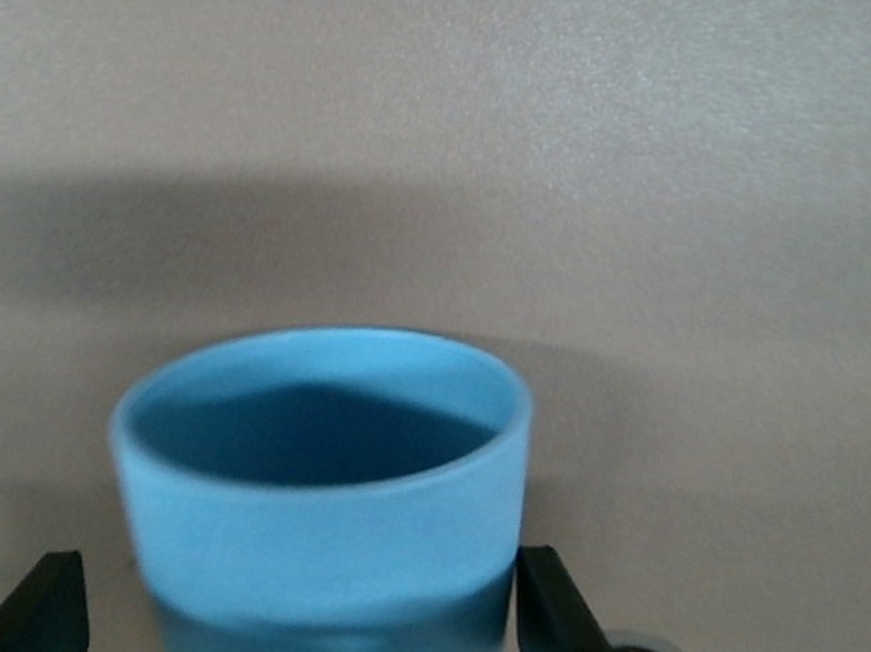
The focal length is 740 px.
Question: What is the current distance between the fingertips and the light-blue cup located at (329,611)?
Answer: 0.049m

